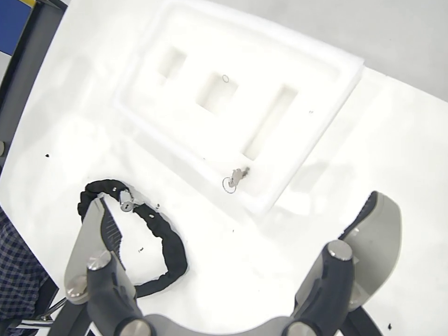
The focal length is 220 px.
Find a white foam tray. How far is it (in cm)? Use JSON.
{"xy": [329, 67], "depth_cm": 24.5}
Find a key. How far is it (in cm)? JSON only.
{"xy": [237, 178], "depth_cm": 27.5}
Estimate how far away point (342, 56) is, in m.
0.238
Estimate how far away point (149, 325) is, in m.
0.060
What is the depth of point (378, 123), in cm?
25.5
